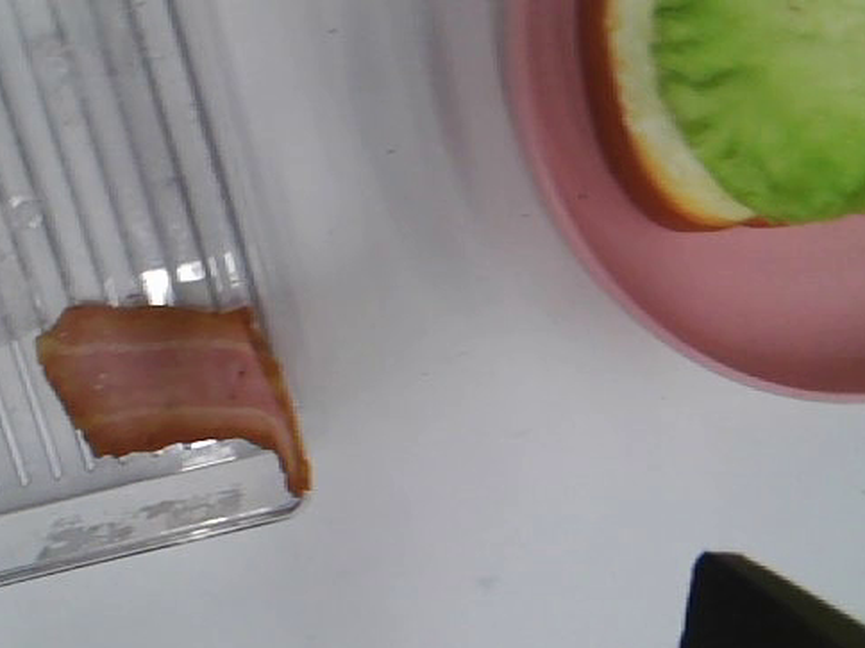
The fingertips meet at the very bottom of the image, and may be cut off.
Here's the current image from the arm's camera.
Input: Quick one: is the bacon strip at x=147, y=379 leftward of the tool tip?
Output: Yes
Input: Is the gripper going to be short of the bacon strip at x=147, y=379 even after moving 360mm in the direction it points?
Output: No
